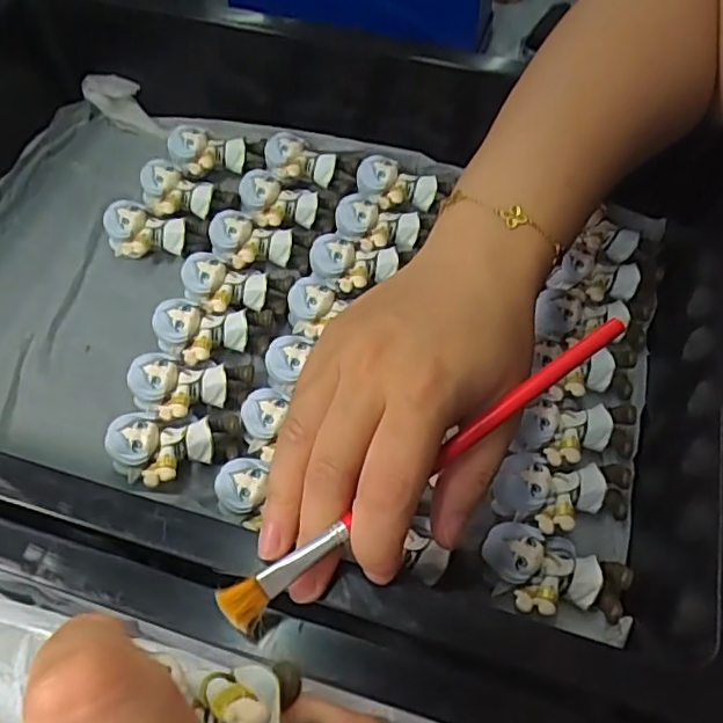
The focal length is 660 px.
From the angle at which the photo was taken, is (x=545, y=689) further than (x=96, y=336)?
No

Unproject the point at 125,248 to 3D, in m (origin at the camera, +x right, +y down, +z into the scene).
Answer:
(-0.137, -0.066, 0.382)

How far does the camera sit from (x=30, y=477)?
0.789ft

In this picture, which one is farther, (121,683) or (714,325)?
(714,325)

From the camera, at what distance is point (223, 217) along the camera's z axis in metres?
0.383

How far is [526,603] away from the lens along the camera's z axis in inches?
11.02

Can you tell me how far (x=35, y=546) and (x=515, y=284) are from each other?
0.191 m

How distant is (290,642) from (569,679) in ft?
0.292

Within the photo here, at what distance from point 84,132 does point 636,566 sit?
0.430 metres

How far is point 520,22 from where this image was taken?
0.535 m

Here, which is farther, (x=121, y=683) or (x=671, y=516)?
(x=671, y=516)

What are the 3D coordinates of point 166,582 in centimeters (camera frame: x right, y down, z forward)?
(-6.5, 7.4, 22.0)

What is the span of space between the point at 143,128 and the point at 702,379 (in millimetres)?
378

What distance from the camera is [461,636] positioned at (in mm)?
212

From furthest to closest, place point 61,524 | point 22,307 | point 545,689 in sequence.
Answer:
point 22,307
point 61,524
point 545,689

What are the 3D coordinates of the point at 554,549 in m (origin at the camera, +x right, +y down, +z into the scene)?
(0.090, 0.088, 0.305)

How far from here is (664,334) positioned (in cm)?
36.1

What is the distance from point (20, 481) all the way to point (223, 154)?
10.21 inches

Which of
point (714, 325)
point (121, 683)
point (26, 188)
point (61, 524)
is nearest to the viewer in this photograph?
point (121, 683)

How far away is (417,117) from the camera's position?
432 mm

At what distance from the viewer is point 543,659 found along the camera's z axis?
210mm

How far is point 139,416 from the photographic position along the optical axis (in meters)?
0.319

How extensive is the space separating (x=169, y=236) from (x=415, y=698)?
0.289 meters
